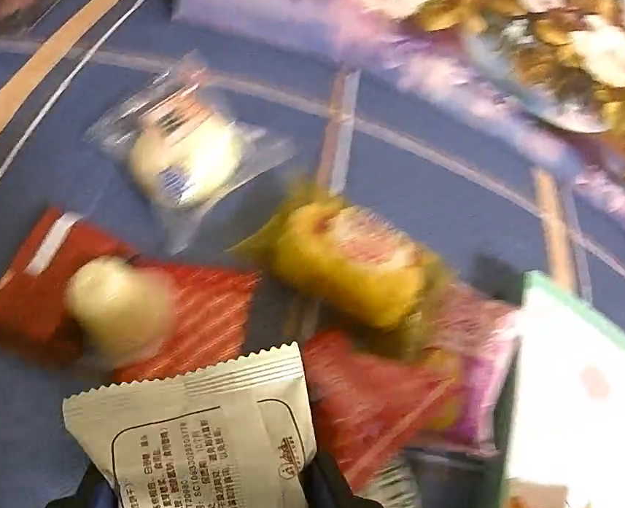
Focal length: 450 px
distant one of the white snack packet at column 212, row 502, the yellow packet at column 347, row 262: the yellow packet
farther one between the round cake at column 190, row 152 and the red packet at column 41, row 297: the round cake
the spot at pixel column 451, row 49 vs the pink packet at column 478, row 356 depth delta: 13.4 cm
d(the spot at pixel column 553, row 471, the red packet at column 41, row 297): 31.5 cm
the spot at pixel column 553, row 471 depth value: 24.0 cm
